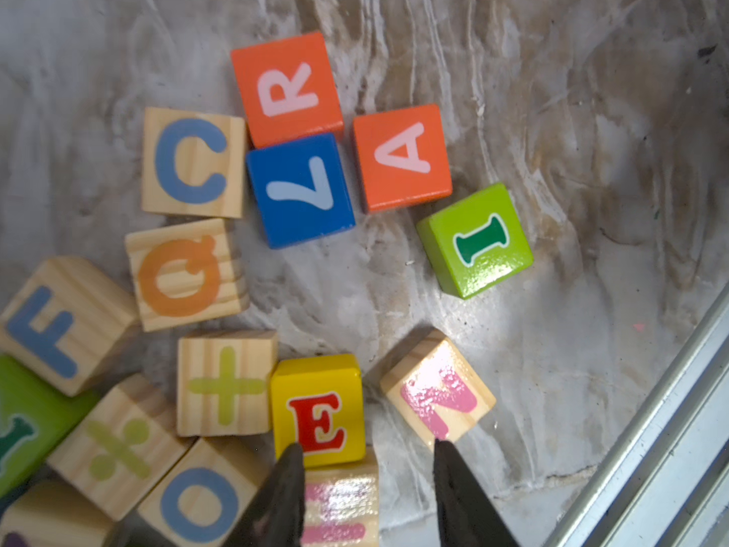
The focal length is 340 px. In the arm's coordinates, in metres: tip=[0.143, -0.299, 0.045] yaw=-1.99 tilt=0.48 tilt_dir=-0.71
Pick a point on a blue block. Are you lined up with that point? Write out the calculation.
Blue block: at (296, 174)
Spot straight below the gripper: (366, 430)
Gap right in the image ≈ -0.022 m
Gap up in the image ≈ 0.078 m
Image right, in the arm's axes = (cos(yaw), sin(yaw)) = (cos(-1.99), sin(-1.99)) = (-0.407, -0.913)
Image up, in the arm's axes = (-sin(yaw), cos(yaw)) = (0.913, -0.407)
Move = gap right × image right + gap up × image up = -0.022 × (-0.407, -0.913) + 0.078 × (0.913, -0.407) = (0.080, -0.012) m
Goal = tip + move = (0.143, -0.299) + (0.080, -0.012) = (0.223, -0.311) m
Distance to move = √(0.080² + (-0.012)²) = 0.081 m
Lined up (within 0.02 m)? 0.081 ≥ 0.02, so no
